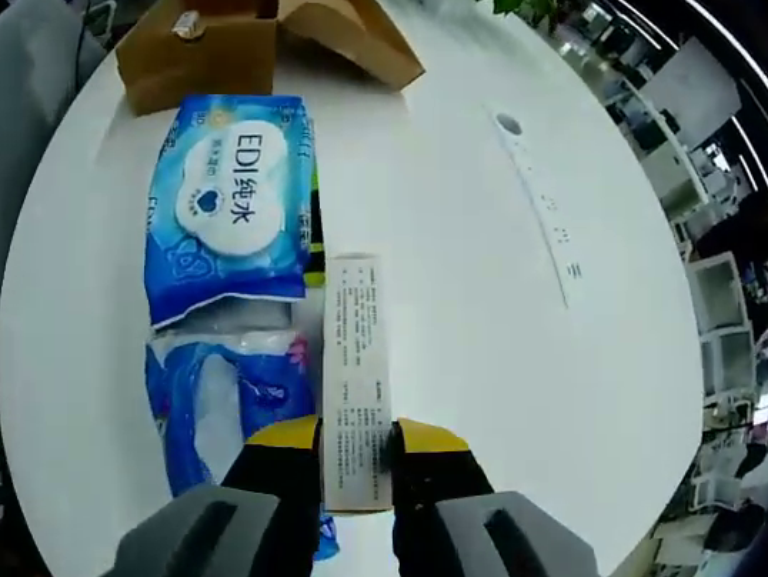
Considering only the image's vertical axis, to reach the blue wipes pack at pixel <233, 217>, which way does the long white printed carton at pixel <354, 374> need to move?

up

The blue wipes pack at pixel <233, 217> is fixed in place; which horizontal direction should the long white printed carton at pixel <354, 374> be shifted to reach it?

left

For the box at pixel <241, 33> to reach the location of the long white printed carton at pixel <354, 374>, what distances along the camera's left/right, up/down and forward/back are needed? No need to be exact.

96 millimetres right / 246 millimetres down / 63 millimetres back

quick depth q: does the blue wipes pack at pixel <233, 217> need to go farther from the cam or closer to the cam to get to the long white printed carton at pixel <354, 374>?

closer

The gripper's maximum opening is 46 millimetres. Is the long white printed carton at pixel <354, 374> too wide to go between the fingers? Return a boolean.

false

